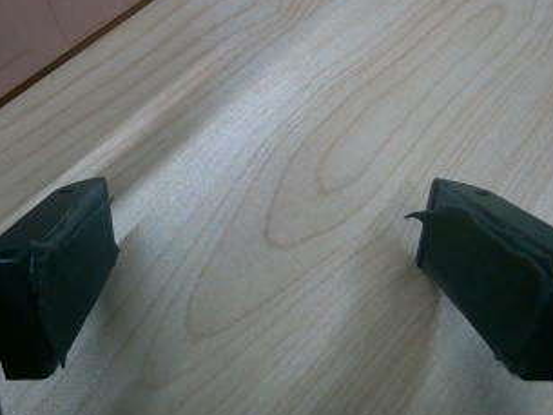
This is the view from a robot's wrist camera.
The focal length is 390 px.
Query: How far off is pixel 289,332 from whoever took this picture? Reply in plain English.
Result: In camera coordinates, pixel 289,332 has a depth of 0.097 meters.
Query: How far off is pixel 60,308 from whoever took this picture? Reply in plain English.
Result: In camera coordinates, pixel 60,308 has a depth of 0.066 meters.
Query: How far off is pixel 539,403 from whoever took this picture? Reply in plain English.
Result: In camera coordinates, pixel 539,403 has a depth of 0.096 meters.
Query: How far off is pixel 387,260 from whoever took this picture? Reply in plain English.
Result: In camera coordinates, pixel 387,260 has a depth of 0.107 meters.
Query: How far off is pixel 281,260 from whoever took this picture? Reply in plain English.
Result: In camera coordinates, pixel 281,260 has a depth of 0.104 meters.
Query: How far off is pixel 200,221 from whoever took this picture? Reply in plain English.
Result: In camera coordinates, pixel 200,221 has a depth of 0.106 meters.
